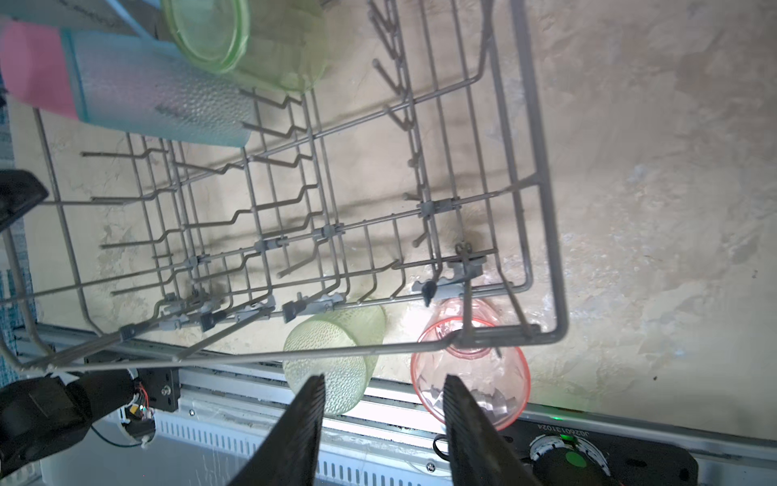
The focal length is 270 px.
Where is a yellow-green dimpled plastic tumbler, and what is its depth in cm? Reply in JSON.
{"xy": [255, 41], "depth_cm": 17.9}
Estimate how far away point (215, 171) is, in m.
0.34
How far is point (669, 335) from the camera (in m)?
0.24
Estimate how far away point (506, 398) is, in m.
0.24
